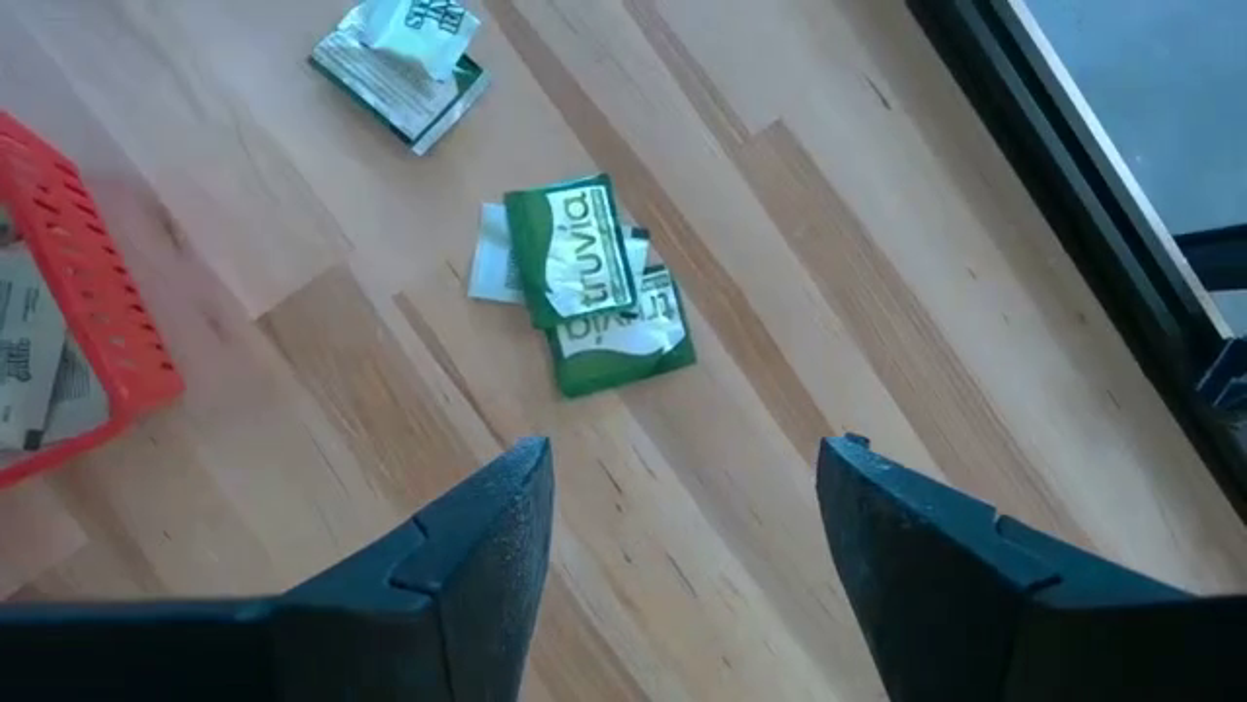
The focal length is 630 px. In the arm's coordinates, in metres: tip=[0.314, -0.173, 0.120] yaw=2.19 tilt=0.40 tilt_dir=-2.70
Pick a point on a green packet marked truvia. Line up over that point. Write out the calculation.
Green packet marked truvia: at (616, 350)
Where the gripper would land: (635, 413)
Offset right in the image ≈ -0.008 m
Offset up in the image ≈ 0.024 m
Image right, in the arm's axes = (cos(yaw), sin(yaw)) = (cos(2.19), sin(2.19)) = (-0.580, 0.814)
Image up, in the arm's axes = (-sin(yaw), cos(yaw)) = (-0.814, -0.580)
Move = offset right · image right + offset up · image up = -0.008 · (-0.580, 0.814) + 0.024 · (-0.814, -0.580) = (-0.015, -0.020) m
New position = tip + move = (0.314, -0.173) + (-0.015, -0.020) = (0.299, -0.193) m
Length of the move = √((-0.015)² + (-0.020)²) = 0.025 m
Lined up before moving (within 0.02 m)? 0.025 ≥ 0.02, so no
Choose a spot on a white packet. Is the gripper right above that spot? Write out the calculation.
White packet: at (421, 30)
Where the gripper would land: (635, 413)
Offset right in the image ≈ -0.078 m
Offset up in the image ≈ 0.138 m
Image right, in the arm's axes = (cos(yaw), sin(yaw)) = (cos(2.19), sin(2.19)) = (-0.580, 0.814)
Image up, in the arm's axes = (-sin(yaw), cos(yaw)) = (-0.814, -0.580)
Move = offset right · image right + offset up · image up = -0.078 · (-0.580, 0.814) + 0.138 · (-0.814, -0.580) = (-0.067, -0.144) m
New position = tip + move = (0.314, -0.173) + (-0.067, -0.144) = (0.247, -0.317) m
Length of the move = √((-0.067)² + (-0.144)²) = 0.159 m
Lined up (within 0.02 m)? 0.159 ≥ 0.02, so no
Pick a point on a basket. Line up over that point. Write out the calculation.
Basket: at (53, 213)
Where the gripper would land: (635, 413)
Offset right in the image ≈ -0.174 m
Offset up in the image ≈ 0.061 m
Image right, in the arm's axes = (cos(yaw), sin(yaw)) = (cos(2.19), sin(2.19)) = (-0.580, 0.814)
Image up, in the arm's axes = (-sin(yaw), cos(yaw)) = (-0.814, -0.580)
Move = offset right · image right + offset up · image up = -0.174 · (-0.580, 0.814) + 0.061 · (-0.814, -0.580) = (0.051, -0.177) m
New position = tip + move = (0.314, -0.173) + (0.051, -0.177) = (0.365, -0.350) m
Length of the move = √(0.051² + (-0.177)²) = 0.184 m
Lined up before moving (within 0.02 m)? 0.184 ≥ 0.02, so no
